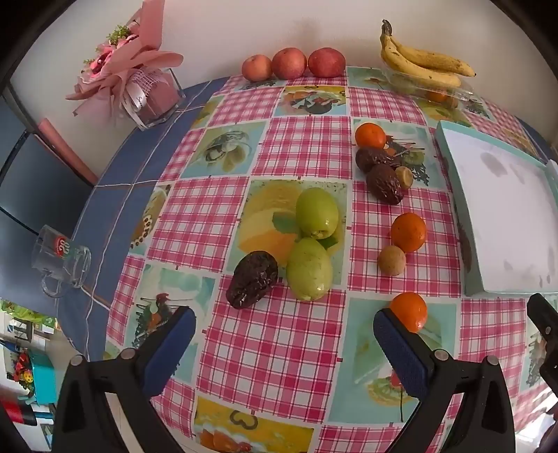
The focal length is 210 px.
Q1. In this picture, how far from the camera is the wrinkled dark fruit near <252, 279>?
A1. 17.7 centimeters.

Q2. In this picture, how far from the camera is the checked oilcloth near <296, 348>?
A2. 17.1 centimeters.

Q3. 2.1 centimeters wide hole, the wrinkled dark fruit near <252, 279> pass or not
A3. no

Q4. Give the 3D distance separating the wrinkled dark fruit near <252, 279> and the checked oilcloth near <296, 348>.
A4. roughly 7.2 centimeters

